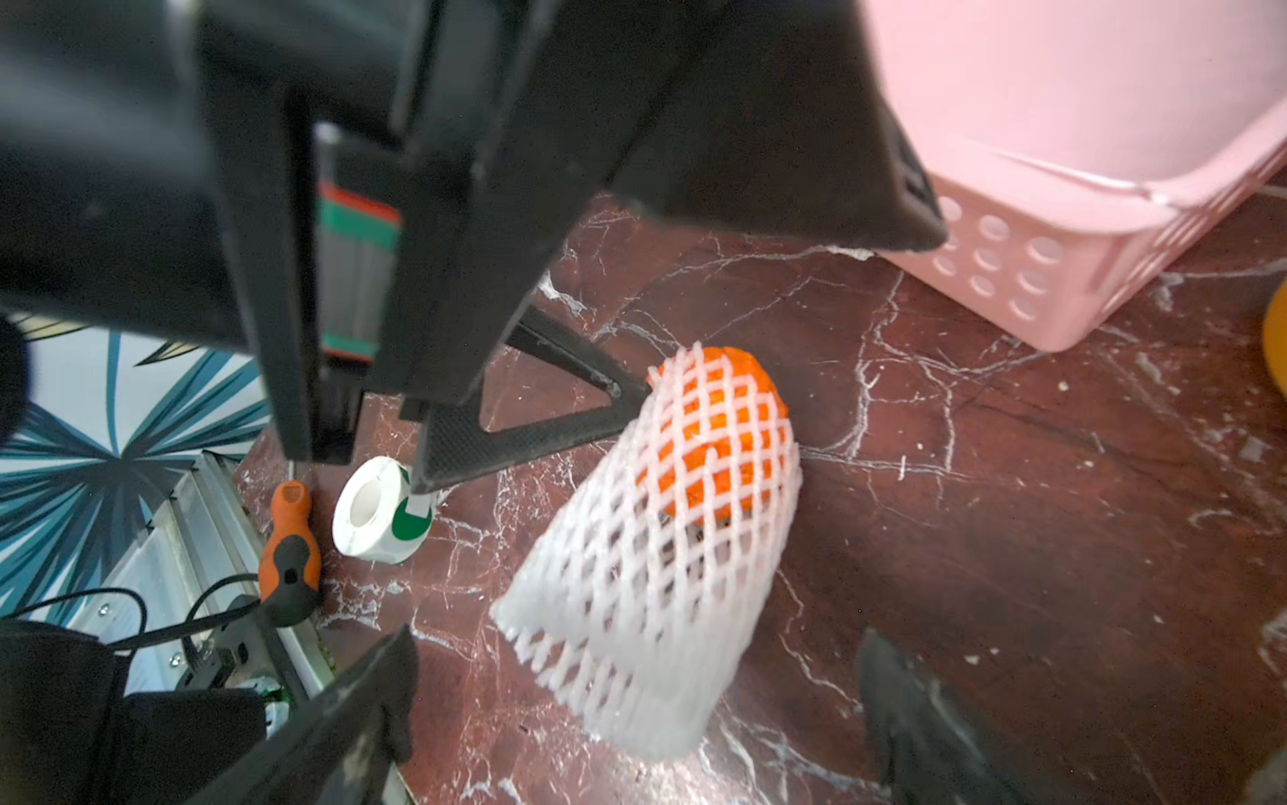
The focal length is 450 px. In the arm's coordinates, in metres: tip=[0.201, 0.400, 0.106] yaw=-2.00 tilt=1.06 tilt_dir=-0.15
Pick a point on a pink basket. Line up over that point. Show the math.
Pink basket: at (1096, 119)
Where the gripper would land: (744, 669)
Error right in the image: about 0.174 m
Error up in the image: about 0.187 m
Image right, in the arm's axes = (cos(yaw), sin(yaw)) = (cos(-2.00), sin(-2.00)) = (-0.416, -0.909)
Image up, in the arm's axes = (-sin(yaw), cos(yaw)) = (0.909, -0.416)
Move = error right * image right + error up * image up = 0.174 * (-0.416, -0.909) + 0.187 * (0.909, -0.416) = (0.098, -0.236) m
Goal = tip + move = (0.201, 0.400) + (0.098, -0.236) = (0.299, 0.164) m
Length of the move = sqrt(0.098^2 + (-0.236)^2) = 0.256 m
Lined up before the move (within 0.02 m)? 0.256 >= 0.02, so no
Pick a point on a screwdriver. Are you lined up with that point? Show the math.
Screwdriver: at (292, 557)
Where the gripper would land: (744, 669)
Error right in the image: about -0.267 m
Error up in the image: about 0.056 m
Image right, in the arm's axes = (cos(yaw), sin(yaw)) = (cos(-2.00), sin(-2.00)) = (-0.416, -0.909)
Image up, in the arm's axes = (-sin(yaw), cos(yaw)) = (0.909, -0.416)
Move = error right * image right + error up * image up = -0.267 * (-0.416, -0.909) + 0.056 * (0.909, -0.416) = (0.162, 0.219) m
Goal = tip + move = (0.201, 0.400) + (0.162, 0.219) = (0.363, 0.619) m
Length of the move = sqrt(0.162^2 + 0.219^2) = 0.272 m
Lined up (within 0.02 m)? 0.272 >= 0.02, so no
